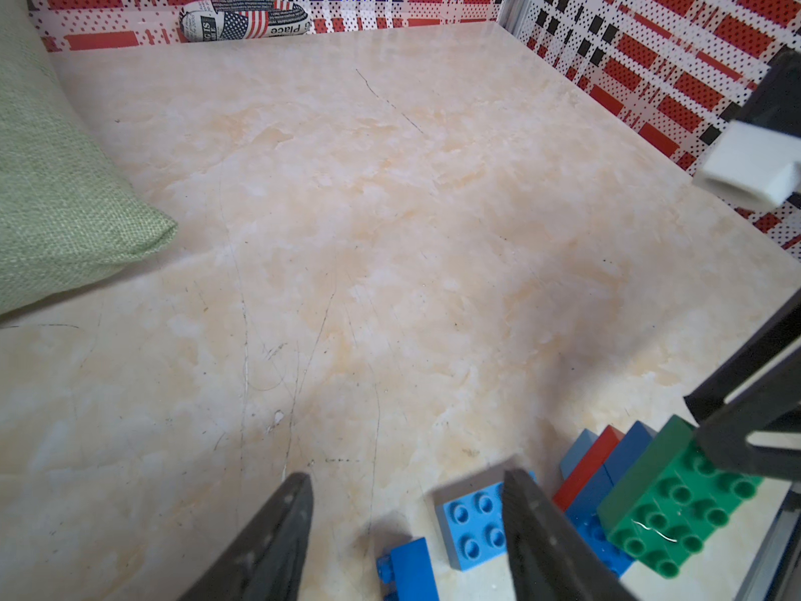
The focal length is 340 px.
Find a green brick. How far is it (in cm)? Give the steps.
Pixel: (676, 497)
Opposite edges: (631, 555), (709, 460)
Span in pixels = sqrt((709 - 631)**2 + (555 - 460)**2) = 123 px
Physical span ~ 5.3 cm
Distance = focal length * physical span / span in pixels = 340 * 5.3 / 123 = 14.7 cm
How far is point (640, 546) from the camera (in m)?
0.153
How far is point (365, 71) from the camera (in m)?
0.467
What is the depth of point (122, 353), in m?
0.223
